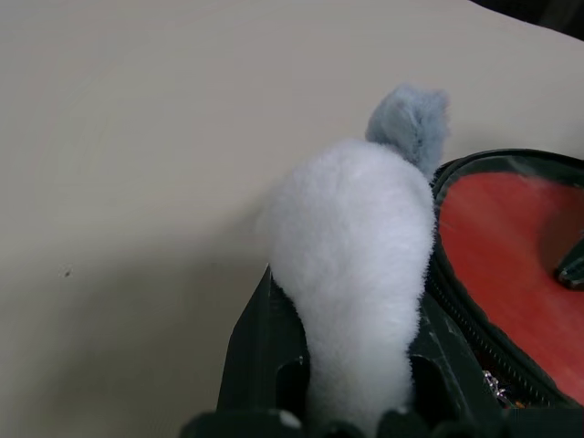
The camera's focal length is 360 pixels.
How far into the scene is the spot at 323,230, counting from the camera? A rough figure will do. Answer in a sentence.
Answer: In this image, the depth of the spot at 323,230 is roughly 0.06 meters.
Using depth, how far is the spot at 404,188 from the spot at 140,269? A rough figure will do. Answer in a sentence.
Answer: In the real scene, the spot at 404,188 and the spot at 140,269 are separated by 0.11 meters, point to point.
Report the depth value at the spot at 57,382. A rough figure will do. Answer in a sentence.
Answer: Relative to the camera, the spot at 57,382 sits at a depth of 0.11 meters.
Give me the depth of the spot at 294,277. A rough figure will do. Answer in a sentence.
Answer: From where the picture was taken, the spot at 294,277 is about 0.07 meters away.
